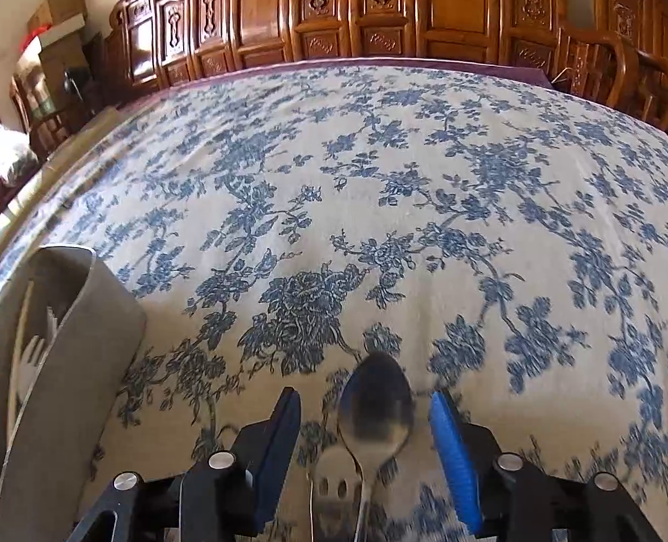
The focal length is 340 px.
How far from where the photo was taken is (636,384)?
107 millimetres

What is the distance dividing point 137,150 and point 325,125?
0.931 ft

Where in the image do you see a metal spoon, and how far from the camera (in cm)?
(376, 410), 12.1 cm

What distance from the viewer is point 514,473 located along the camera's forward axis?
6.2cm

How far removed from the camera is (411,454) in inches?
4.46

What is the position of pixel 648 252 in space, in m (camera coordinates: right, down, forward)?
(0.218, -0.023, 0.158)

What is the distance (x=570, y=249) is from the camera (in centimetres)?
16.9

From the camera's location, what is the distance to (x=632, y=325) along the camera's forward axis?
0.13m

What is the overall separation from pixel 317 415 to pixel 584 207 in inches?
9.02

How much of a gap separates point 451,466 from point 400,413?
0.04 m

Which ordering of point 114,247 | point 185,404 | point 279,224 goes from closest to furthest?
point 185,404 → point 279,224 → point 114,247

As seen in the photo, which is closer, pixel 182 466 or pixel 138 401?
pixel 182 466

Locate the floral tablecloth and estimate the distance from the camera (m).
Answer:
(476, 220), 0.194 m

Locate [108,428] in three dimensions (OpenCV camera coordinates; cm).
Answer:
(-12.7, 7.9, 13.7)

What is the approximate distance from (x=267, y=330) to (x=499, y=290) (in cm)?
12.0

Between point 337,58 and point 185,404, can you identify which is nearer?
point 185,404

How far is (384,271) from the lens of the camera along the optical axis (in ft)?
0.58

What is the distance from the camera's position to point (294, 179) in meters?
0.25

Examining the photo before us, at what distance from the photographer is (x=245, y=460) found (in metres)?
0.07
